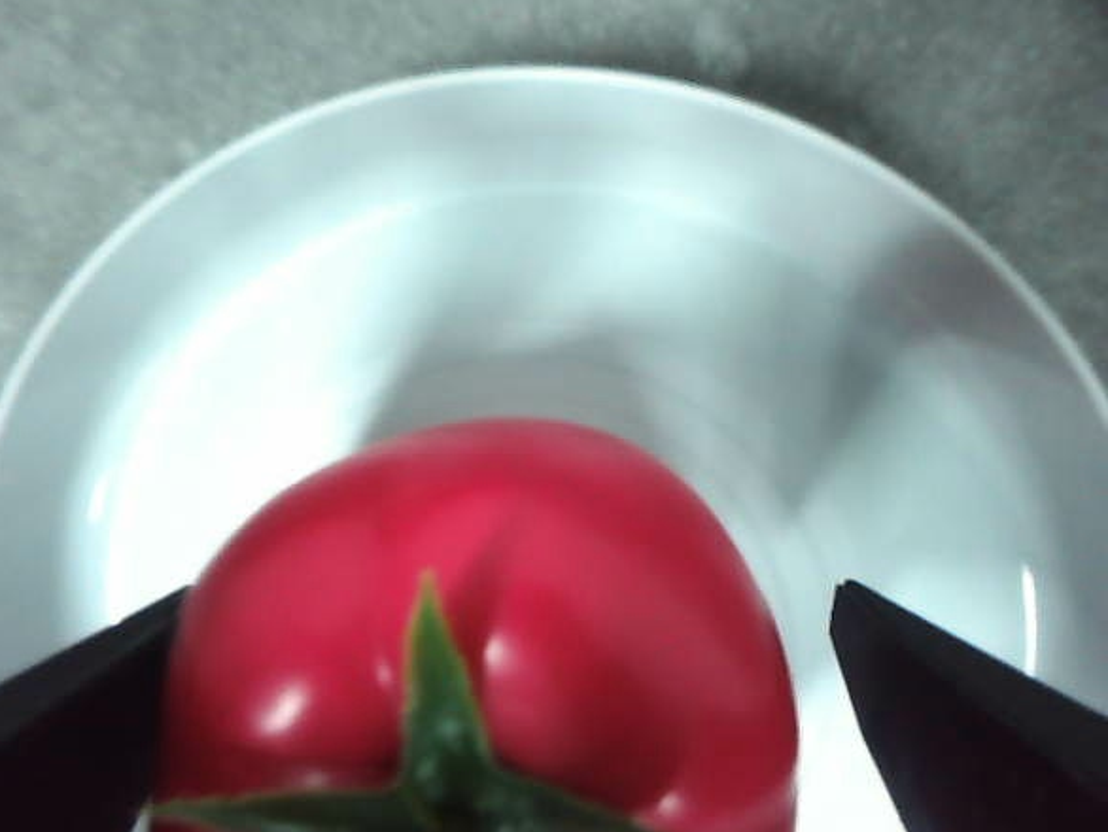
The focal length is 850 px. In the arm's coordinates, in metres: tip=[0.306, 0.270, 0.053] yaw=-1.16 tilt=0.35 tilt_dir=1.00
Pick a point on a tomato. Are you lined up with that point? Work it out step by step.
Tomato: pixel (483, 619)
Going straight down, the gripper lands at: (525, 610)
Gap right in the image ~ 0.004 m
Gap up in the image ~ 0.015 m
Image right, in the arm's axes = (cos(yaw), sin(yaw)) = (cos(-1.16), sin(-1.16)) = (0.399, -0.917)
Image up, in the arm's axes = (-sin(yaw), cos(yaw)) = (0.917, 0.399)
Move = gap right * image right + gap up * image up = 0.004 * (0.399, -0.917) + 0.015 * (0.917, 0.399) = (0.015, 0.002) m
New position = tip + move = (0.306, 0.270) + (0.015, 0.002) = (0.321, 0.272) m
Length of the move = sqrt(0.015**2 + 0.002**2) = 0.015 m
Lined up (within 0.02 m)? 0.015 < 0.02, so yes
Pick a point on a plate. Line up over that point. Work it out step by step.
Plate: pixel (467, 201)
Going straight down, the gripper lands at: (525, 610)
Gap right in the image ~ -0.013 m
Gap up in the image ~ 0.061 m
Image right, in the arm's axes = (cos(yaw), sin(yaw)) = (cos(-1.16), sin(-1.16)) = (0.399, -0.917)
Image up, in the arm's axes = (-sin(yaw), cos(yaw)) = (0.917, 0.399)
Move = gap right * image right + gap up * image up = -0.013 * (0.399, -0.917) + 0.061 * (0.917, 0.399) = (0.051, 0.036) m
New position = tip + move = (0.306, 0.270) + (0.051, 0.036) = (0.357, 0.306) m
Length of the move = sqrt(0.051**2 + 0.036**2) = 0.062 m
Lined up to begin with (within 0.02 m)? 0.062 >= 0.02, so no
